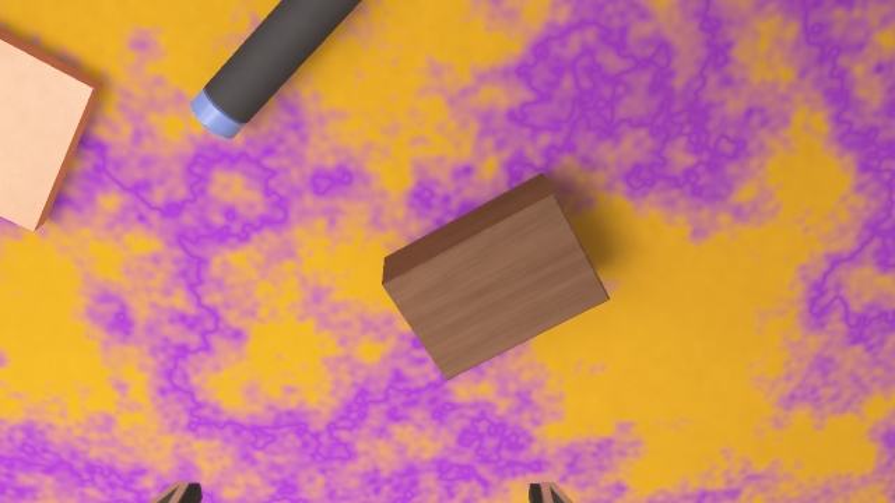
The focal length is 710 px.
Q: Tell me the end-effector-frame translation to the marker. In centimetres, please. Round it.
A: left 4cm, then up 7cm, then forward 12cm
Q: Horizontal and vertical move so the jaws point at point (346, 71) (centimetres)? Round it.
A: left 2cm, then up 7cm
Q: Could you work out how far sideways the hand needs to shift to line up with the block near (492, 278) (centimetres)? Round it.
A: right 4cm
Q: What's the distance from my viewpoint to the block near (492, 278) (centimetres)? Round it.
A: approximately 27cm
